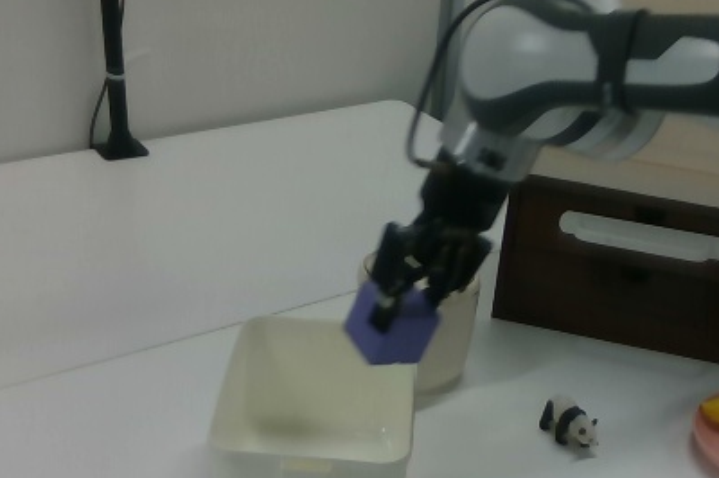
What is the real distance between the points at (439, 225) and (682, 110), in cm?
30.3
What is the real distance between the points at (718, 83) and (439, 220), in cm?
33.3
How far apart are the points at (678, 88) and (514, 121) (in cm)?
14.0
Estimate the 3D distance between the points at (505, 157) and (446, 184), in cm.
5.8
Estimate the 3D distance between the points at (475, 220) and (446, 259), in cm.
6.2
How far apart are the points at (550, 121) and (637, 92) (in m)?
0.100
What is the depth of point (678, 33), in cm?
70.1
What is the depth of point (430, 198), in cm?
96.5
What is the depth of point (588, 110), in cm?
81.5
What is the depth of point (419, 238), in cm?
96.9
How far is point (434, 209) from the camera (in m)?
0.963
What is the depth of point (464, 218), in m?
0.959
